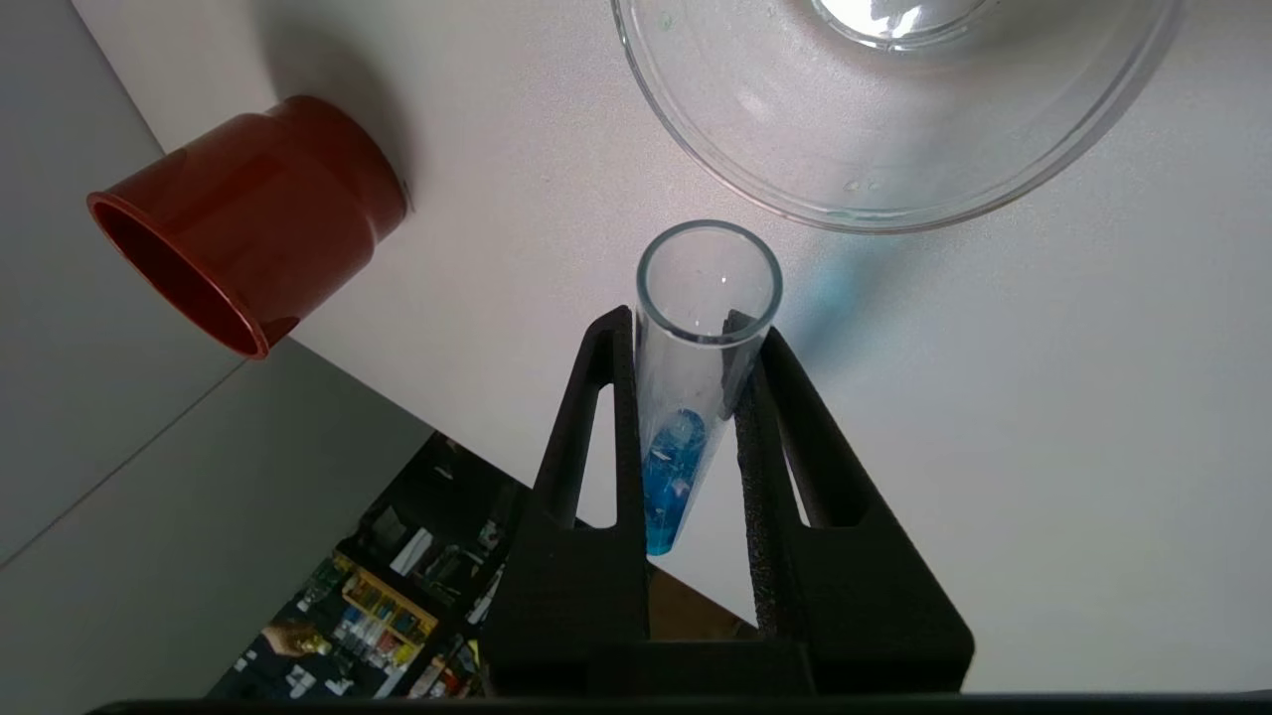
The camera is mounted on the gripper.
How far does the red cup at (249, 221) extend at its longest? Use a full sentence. From one end to the other, the red cup at (249, 221) is roughly 11.5 cm.
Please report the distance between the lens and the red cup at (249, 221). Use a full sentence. The depth of the red cup at (249, 221) is 23.6 cm.
